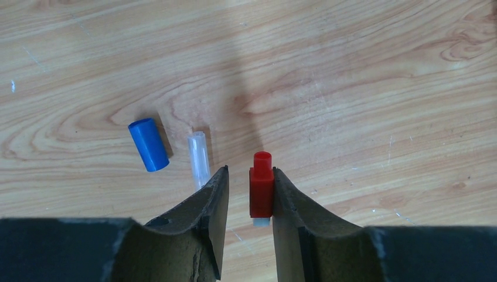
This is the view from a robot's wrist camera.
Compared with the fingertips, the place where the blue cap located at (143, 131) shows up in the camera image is higher.
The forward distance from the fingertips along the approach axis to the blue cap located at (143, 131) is 0.7 inches.
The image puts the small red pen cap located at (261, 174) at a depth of 5.0 inches.
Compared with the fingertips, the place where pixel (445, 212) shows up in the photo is lower.
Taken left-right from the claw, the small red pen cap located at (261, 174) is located 0.2 inches to the right.
